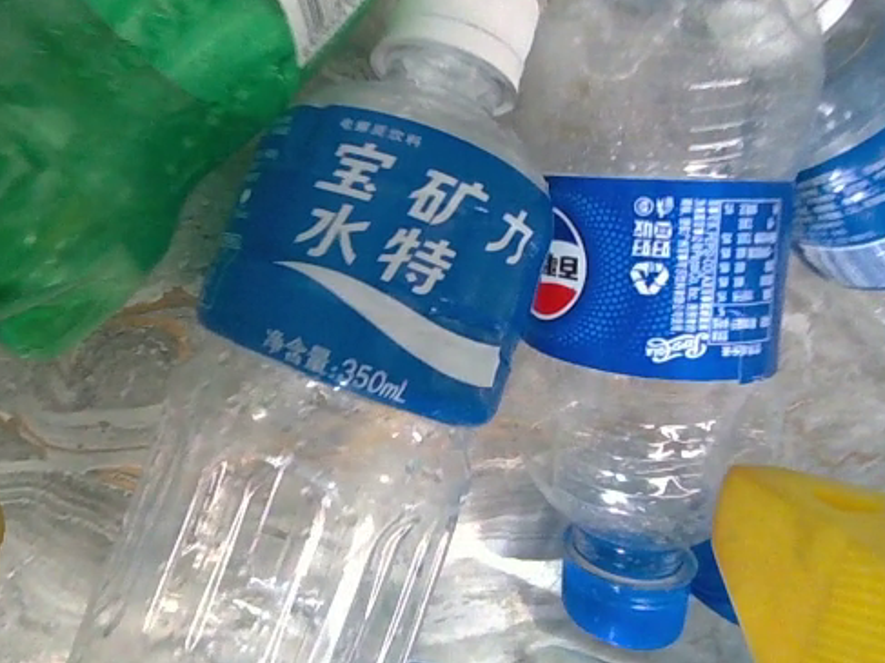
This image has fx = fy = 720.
**The blue label near (384, 249) width? I need it in centimetres. Digits only.**
5.7

**From the camera, how far is the green bottle near (17, 106)? I need it in centimetres. Digits only.**
9.5

**So how far away from us is the blue-labelled bottle near (280, 551) in this picture? I need it in centimetres. Digits only.**
11.5

